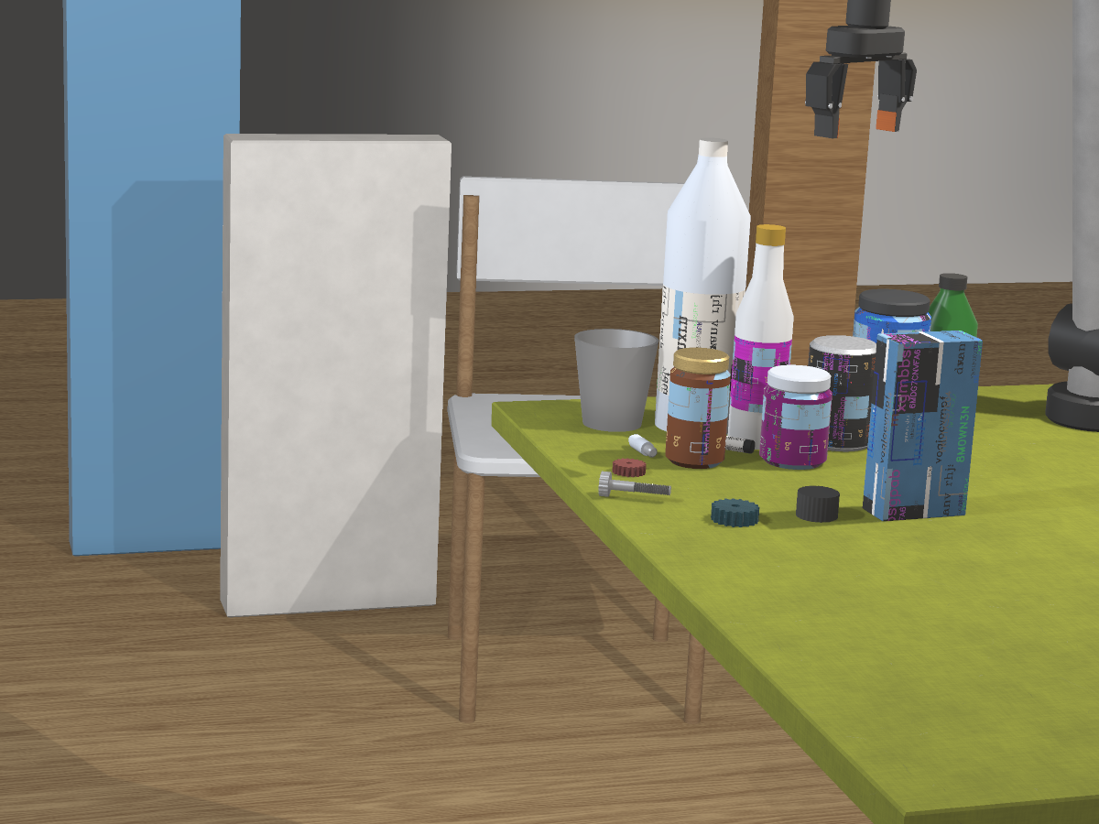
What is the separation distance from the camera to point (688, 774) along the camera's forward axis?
351.1cm

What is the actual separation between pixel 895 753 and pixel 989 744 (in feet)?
0.247

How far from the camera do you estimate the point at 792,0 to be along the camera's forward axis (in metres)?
4.510

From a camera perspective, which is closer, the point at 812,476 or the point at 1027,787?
the point at 1027,787

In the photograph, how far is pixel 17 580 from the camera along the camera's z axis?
423.4cm

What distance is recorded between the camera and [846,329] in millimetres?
4742

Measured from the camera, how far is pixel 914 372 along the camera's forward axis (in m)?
2.058

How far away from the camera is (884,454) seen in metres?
2.080

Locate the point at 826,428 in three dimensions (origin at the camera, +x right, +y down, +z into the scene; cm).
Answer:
(28.2, 1.6, 224.5)

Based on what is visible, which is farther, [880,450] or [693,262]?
[693,262]

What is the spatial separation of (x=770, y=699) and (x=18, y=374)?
432.7 cm

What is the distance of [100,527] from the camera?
172.28 inches

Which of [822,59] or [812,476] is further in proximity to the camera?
[812,476]

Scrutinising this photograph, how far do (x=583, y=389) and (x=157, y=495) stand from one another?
2.204 metres

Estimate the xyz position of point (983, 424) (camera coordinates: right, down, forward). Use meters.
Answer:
(0.482, 0.014, 2.452)

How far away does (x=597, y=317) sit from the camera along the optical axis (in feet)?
21.957

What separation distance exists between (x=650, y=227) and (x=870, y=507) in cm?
181.8
